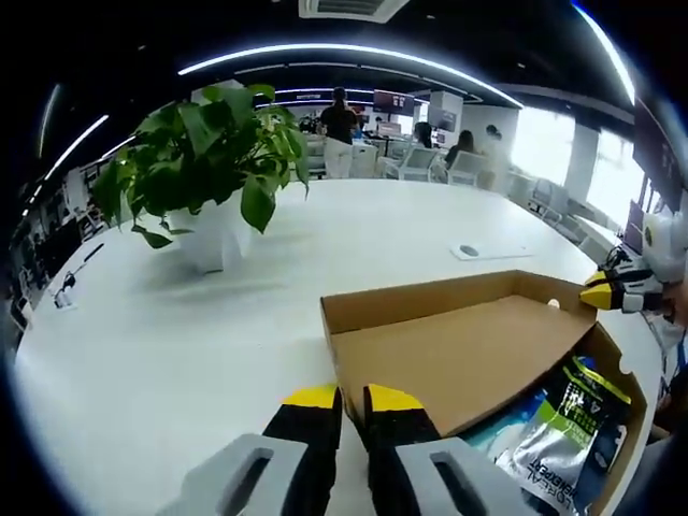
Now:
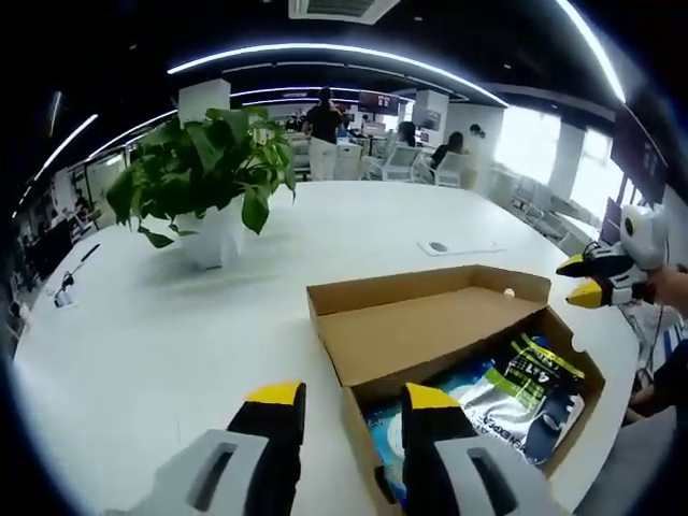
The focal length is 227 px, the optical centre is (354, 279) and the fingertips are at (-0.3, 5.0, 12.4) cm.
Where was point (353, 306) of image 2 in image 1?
[379, 322]
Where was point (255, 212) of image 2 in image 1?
[257, 204]
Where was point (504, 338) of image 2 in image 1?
[557, 363]
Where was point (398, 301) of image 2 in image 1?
[431, 314]
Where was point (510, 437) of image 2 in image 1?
[561, 483]
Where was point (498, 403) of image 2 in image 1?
[550, 444]
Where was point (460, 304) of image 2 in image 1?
[502, 318]
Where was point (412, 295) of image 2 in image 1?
[447, 306]
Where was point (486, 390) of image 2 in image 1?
[541, 430]
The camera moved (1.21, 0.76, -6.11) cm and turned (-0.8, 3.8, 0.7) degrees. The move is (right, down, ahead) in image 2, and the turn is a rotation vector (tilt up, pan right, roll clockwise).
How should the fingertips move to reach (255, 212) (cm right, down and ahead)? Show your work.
Same point in image 1: (257, 204)
Lens distortion: too large to triangulate
Depth by eye ≈ 29.0 cm
Right of the camera ≈ -14.0 cm
Down from the camera ≈ -9.5 cm
Offset = (right, down, depth) - fingertips = (-14.0, -9.5, 29.0) - (-0.3, 5.0, 12.4) = (-13.7, -14.5, 16.6) cm
Would the fingertips close on that exact spot? no
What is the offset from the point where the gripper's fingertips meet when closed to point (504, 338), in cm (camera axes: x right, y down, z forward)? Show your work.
Same point in image 1: (557, 363)
Lens distortion: too large to triangulate
Depth by eye ≈ 21.3 cm
Right of the camera ≈ 17.3 cm
Down from the camera ≈ 6.7 cm
Offset = (right, down, depth) - fingertips = (17.3, 6.7, 21.3) - (-0.3, 5.0, 12.4) = (17.6, 1.7, 8.9) cm
Would the fingertips close on that exact spot? no
